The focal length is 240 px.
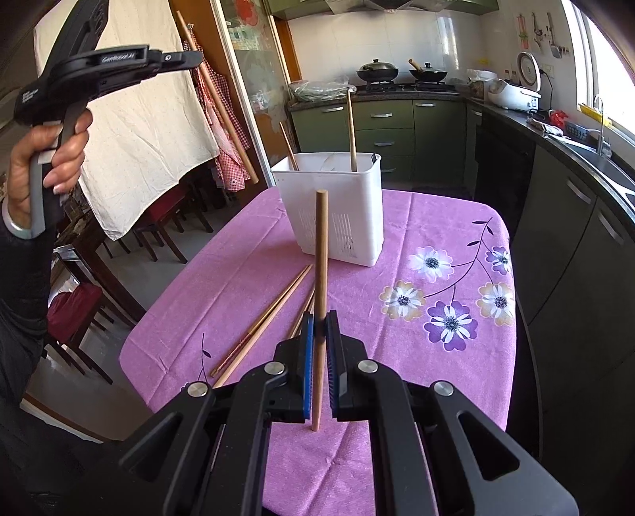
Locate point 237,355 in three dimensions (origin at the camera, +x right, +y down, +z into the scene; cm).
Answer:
(-10.5, 12.6, 29.9)

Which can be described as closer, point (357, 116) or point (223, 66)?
point (223, 66)

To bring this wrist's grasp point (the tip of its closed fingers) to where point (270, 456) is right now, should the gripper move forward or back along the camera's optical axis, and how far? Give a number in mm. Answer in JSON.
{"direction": "forward", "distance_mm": 67}

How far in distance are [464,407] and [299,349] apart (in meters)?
0.066

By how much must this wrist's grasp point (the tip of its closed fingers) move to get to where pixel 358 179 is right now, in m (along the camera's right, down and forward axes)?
(0.047, -0.128, 0.128)

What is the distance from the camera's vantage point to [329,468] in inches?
7.04

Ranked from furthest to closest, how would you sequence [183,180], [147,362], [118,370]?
[183,180], [118,370], [147,362]

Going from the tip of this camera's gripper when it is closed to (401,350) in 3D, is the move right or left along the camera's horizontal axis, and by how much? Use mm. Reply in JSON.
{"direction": "right", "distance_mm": 99}

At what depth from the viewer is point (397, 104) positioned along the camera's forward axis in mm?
1332

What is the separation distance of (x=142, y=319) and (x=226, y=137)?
1.055m

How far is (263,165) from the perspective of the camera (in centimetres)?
126.6

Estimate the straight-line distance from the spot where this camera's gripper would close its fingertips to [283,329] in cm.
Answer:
20.0

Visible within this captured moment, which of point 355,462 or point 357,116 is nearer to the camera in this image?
point 355,462

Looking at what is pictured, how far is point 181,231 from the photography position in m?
2.129

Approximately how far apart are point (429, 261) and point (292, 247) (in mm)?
235

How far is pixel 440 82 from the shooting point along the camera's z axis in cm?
132.6

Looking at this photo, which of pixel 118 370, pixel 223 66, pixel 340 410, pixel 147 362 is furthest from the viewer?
pixel 118 370

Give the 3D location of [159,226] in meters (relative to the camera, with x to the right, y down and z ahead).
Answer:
(-1.141, -0.261, 1.522)

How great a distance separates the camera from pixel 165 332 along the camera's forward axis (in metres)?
0.351

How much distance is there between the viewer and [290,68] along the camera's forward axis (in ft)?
5.099

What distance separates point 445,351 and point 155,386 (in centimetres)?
40.4

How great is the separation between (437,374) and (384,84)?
6.421 feet

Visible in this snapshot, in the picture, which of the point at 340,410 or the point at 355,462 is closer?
the point at 340,410

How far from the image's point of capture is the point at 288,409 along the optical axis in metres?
0.067

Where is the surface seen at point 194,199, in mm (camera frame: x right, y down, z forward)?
(-1025, -528, 1855)

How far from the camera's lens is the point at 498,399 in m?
0.178

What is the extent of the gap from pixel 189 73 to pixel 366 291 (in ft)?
4.506
